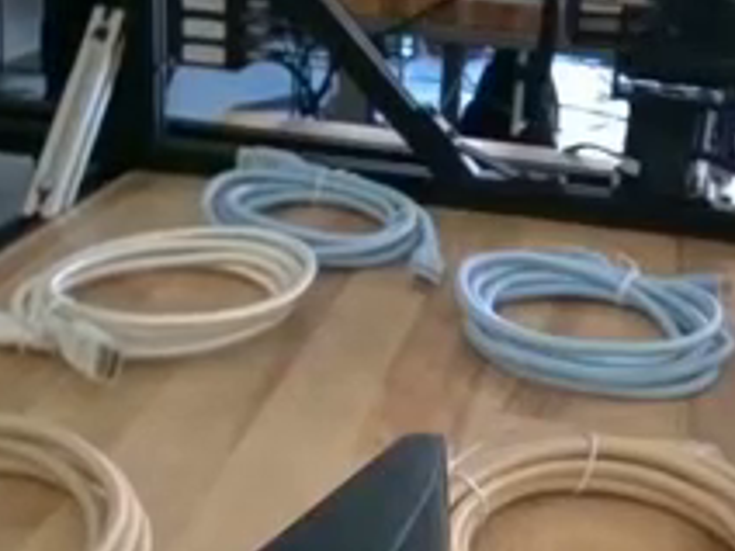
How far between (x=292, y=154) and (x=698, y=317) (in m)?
0.306

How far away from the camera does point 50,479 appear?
0.432 m

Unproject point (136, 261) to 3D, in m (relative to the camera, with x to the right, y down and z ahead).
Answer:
(-0.118, -0.007, 0.627)

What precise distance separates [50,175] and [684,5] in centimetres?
39.5

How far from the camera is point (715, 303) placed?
1.899 feet

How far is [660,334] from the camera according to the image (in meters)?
0.585

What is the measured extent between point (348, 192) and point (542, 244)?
5.07 inches

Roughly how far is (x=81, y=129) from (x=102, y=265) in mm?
160

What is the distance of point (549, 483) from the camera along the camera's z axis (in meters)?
0.437

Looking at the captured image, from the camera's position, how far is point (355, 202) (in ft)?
2.398

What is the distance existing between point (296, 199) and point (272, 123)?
14.0 cm

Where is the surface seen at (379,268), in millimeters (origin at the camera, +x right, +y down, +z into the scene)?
(10, -4, 653)

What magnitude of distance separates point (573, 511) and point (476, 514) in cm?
4.0

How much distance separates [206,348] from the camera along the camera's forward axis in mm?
538

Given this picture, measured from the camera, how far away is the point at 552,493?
17.17 inches

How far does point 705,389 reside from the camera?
0.523m

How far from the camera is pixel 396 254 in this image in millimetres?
662

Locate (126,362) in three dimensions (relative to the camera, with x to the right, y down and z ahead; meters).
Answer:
(-0.105, 0.039, 0.530)
